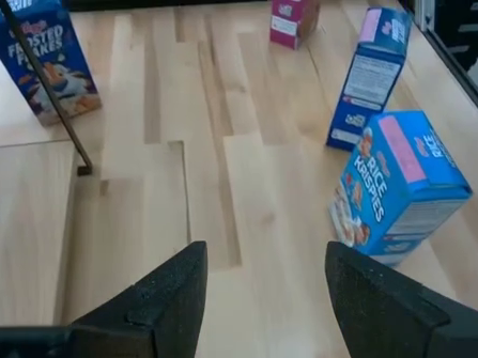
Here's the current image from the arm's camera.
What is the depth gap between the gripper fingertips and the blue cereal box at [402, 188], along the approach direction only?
Still 0.108 meters.
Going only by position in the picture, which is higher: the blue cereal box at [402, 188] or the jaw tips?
In the picture, the blue cereal box at [402, 188] appears higher than the jaw tips.
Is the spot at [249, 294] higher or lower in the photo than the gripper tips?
The spot at [249, 294] is lower in the photo.
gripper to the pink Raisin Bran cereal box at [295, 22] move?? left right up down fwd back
Move 0.066 meters to the right, 0.114 meters up and 0.405 meters forward.
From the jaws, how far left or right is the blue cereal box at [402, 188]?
I'd say 0.093 meters to the right.
